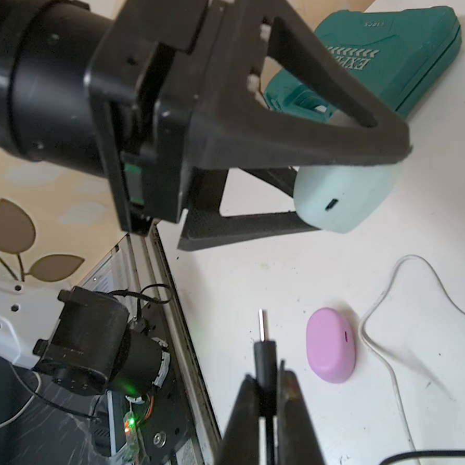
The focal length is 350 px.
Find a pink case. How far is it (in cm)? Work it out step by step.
Location: (328, 330)
Edges: (306, 346), (354, 344)
Span in pixels = √((354 - 306)² + (346 - 344)²) = 48 px
Actual span ≈ 4.2 cm
Depth = focal length · actual span / span in pixels = 350 · 4.2 / 48 = 30.6 cm
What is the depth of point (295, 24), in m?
0.121
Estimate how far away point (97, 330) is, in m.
0.343
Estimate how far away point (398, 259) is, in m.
0.342
